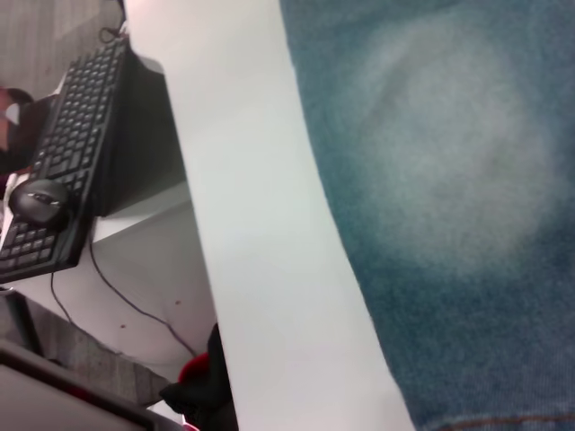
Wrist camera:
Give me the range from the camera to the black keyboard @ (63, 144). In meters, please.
roughly 0.728 meters

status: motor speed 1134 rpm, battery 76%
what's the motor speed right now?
1134 rpm

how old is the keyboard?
I can't tell its age from the photo.

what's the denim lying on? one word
Table

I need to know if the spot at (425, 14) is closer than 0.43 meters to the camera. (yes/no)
yes

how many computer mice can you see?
There is one mouse.

